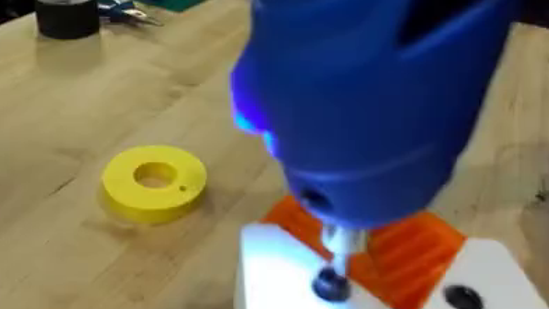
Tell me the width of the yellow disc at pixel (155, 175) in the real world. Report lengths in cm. 8.5 cm
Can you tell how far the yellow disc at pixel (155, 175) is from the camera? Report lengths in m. 0.450 m
